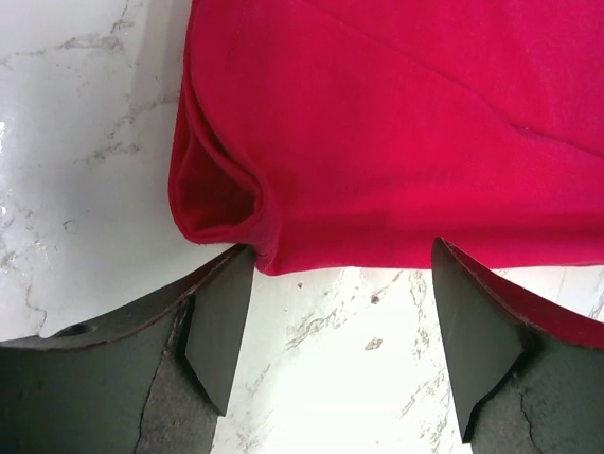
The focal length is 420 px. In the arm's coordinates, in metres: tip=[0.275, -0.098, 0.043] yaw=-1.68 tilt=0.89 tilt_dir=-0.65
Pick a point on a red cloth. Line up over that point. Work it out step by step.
Red cloth: at (385, 99)
Spot straight below the gripper: (301, 236)
Offset right in the image ≈ 0.043 m
Offset up in the image ≈ 0.058 m
Image right, in the arm's axes = (cos(yaw), sin(yaw)) = (cos(-1.68), sin(-1.68)) = (-0.109, -0.994)
Image up, in the arm's axes = (-sin(yaw), cos(yaw)) = (0.994, -0.109)
Move = offset right × image right + offset up × image up = 0.043 × (-0.109, -0.994) + 0.058 × (0.994, -0.109) = (0.053, -0.049) m
Target = tip + move = (0.275, -0.098) + (0.053, -0.049) = (0.328, -0.147) m
Distance to move = √(0.053² + (-0.049)²) = 0.072 m
Lined up before moving (within 0.02 m)? 0.072 ≥ 0.02, so no
